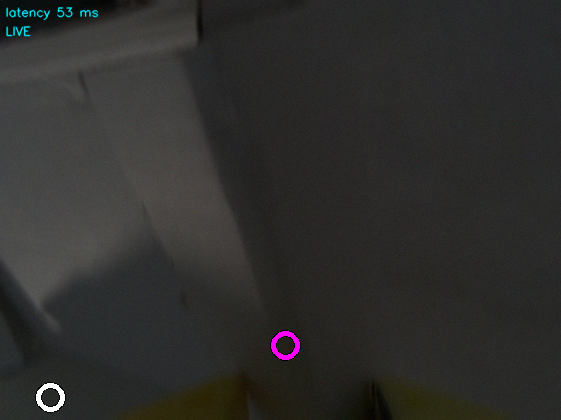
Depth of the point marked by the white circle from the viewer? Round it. Around 8 inches.
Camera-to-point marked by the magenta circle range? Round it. 3 inches, roughly.
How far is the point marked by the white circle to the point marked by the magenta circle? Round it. Just about 7 inches.
